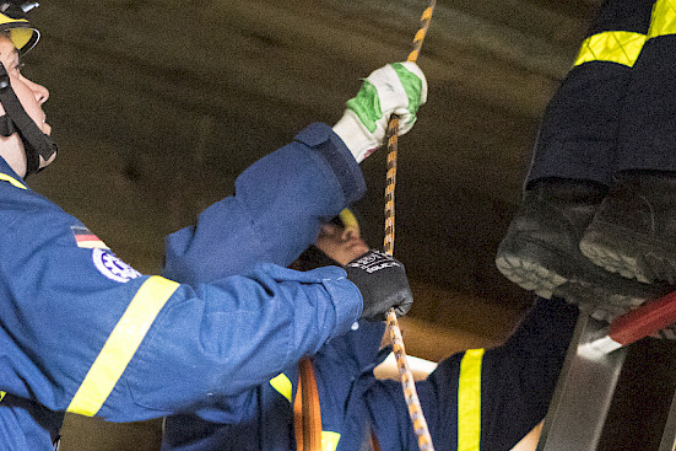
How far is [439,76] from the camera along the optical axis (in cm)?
349

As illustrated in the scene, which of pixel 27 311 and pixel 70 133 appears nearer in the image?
pixel 27 311

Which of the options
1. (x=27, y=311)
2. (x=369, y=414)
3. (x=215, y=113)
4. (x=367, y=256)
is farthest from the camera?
(x=215, y=113)

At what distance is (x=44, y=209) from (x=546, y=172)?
36.2 inches

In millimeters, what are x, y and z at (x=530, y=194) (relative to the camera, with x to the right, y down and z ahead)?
(372, -59, 2399)

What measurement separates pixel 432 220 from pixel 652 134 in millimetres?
1970

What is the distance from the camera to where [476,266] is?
13.5ft

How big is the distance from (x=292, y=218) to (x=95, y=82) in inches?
56.1

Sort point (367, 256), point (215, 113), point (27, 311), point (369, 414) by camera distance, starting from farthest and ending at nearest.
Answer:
1. point (215, 113)
2. point (369, 414)
3. point (367, 256)
4. point (27, 311)

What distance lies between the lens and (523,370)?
2.84 metres

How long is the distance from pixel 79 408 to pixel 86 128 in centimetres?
219

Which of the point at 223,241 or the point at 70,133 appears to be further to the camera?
the point at 70,133

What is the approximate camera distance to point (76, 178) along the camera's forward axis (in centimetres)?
406

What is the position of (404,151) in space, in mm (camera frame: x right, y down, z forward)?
(207, -229, 3899)

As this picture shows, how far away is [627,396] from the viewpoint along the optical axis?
4.01 m

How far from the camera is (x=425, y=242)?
13.4ft

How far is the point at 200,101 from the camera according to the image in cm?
386

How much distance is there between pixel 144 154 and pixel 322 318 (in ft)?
6.89

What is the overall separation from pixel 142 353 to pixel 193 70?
190 cm

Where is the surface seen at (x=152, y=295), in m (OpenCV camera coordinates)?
(-0.29, 0.11, 1.96)

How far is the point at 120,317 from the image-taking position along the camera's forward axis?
1.93 metres

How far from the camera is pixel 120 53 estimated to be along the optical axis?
12.1 feet

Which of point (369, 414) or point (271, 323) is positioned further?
point (369, 414)
